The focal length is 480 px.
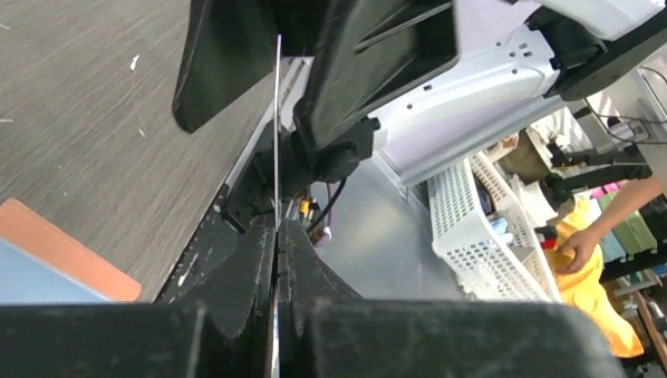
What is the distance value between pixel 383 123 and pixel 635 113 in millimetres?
680

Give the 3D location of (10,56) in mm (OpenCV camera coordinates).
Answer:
(-265, -109, 362)

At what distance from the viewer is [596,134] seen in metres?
1.160

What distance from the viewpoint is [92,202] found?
1.208 ft

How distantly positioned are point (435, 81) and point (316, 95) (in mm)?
364

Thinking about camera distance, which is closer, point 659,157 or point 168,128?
point 168,128

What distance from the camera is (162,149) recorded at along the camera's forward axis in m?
0.455

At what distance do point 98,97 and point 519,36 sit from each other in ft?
1.357

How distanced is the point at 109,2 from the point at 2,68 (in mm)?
172

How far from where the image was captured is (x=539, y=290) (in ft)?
2.684

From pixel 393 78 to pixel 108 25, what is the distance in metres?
0.403

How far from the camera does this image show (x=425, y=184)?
0.972 metres

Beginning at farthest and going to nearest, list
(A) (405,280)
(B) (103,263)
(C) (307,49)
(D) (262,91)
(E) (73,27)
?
(A) (405,280) → (D) (262,91) → (E) (73,27) → (B) (103,263) → (C) (307,49)

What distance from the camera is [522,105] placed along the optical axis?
2.400ft

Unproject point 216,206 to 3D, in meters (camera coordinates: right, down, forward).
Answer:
(-0.120, 0.018, 0.482)

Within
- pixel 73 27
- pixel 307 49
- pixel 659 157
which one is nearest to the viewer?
pixel 307 49

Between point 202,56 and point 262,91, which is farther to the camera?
point 262,91

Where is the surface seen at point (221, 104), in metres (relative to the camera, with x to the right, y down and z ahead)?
(-0.049, -0.037, 0.204)

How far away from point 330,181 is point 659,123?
685mm

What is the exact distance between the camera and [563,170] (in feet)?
4.577

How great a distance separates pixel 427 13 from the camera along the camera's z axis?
0.180m

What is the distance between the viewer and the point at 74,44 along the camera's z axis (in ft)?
1.385

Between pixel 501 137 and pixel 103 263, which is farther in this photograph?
pixel 501 137
